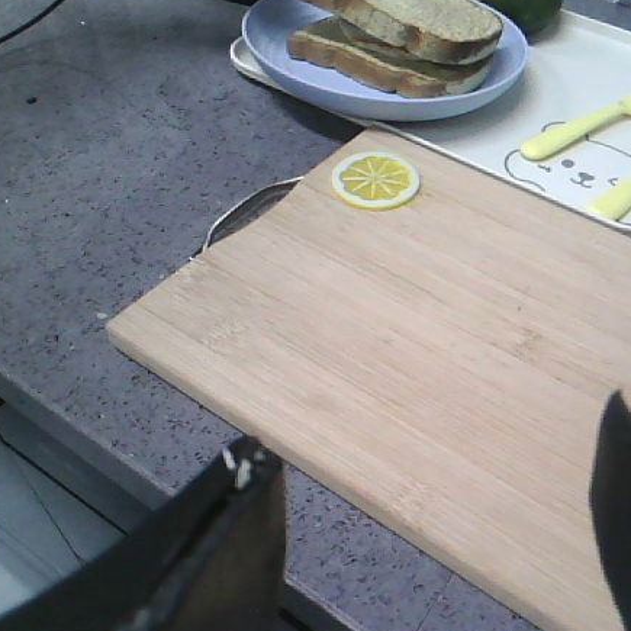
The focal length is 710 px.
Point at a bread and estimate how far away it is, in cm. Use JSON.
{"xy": [322, 44], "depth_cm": 55.6}
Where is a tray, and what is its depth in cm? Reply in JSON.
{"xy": [586, 64], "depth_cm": 63.0}
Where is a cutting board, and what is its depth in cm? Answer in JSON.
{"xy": [428, 351], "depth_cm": 37.4}
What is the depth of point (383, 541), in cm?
31.8
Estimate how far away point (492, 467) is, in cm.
32.9
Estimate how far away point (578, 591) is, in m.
0.294
